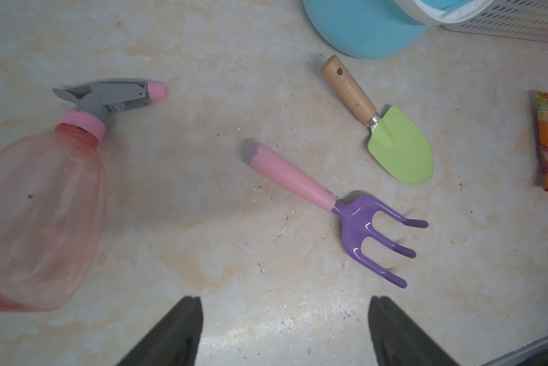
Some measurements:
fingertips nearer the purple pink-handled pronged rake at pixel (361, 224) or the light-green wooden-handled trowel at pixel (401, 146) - the purple pink-handled pronged rake
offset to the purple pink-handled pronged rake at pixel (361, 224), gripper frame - right: 9.2 cm, down: 7.6 cm, forward: 14.1 cm
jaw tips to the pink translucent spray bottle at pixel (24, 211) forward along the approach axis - 5.5 cm
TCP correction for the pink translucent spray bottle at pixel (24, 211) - left: 15.8 cm, up: 0.4 cm
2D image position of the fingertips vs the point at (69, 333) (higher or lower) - higher
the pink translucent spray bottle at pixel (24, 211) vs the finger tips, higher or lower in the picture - higher
